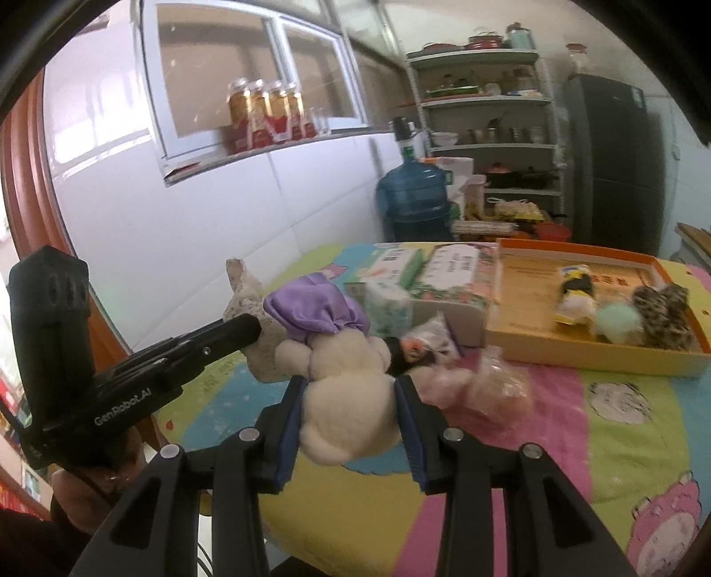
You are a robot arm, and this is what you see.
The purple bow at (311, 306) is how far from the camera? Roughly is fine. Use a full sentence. Relative to the camera, the purple bow at (311, 306) sits at a depth of 5 in.
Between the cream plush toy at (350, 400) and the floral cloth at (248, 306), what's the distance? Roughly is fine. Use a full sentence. From the cream plush toy at (350, 400) to the floral cloth at (248, 306) it is 4 in.
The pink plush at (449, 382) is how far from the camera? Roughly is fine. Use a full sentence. Judging by eye, the pink plush at (449, 382) is 7 in from the camera.
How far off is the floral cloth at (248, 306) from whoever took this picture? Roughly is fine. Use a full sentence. Relative to the camera, the floral cloth at (248, 306) sits at a depth of 7 in.
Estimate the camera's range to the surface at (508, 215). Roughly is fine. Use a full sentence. The distance between the lens and the surface at (508, 215) is 48 in.
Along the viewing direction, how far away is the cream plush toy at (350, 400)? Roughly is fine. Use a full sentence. The camera is separated from the cream plush toy at (350, 400) by 4 in.
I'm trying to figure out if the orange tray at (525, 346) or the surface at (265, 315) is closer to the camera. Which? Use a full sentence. Between the orange tray at (525, 346) and the surface at (265, 315), the one closer to the camera is the surface at (265, 315).
